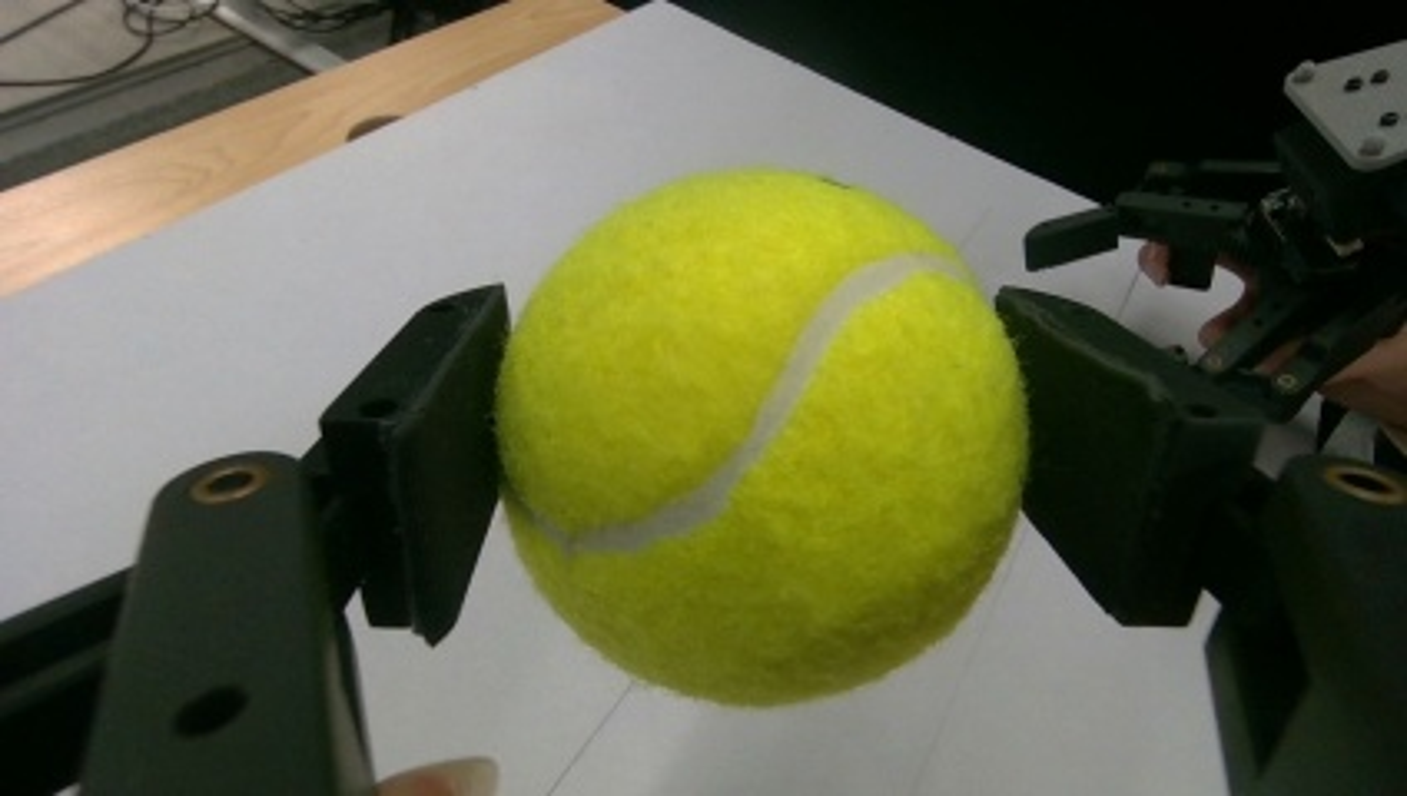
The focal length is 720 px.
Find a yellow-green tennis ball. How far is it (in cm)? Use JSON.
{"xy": [764, 402], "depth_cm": 7.5}
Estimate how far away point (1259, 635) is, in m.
0.071
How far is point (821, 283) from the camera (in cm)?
7.8
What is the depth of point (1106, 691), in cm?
26.2
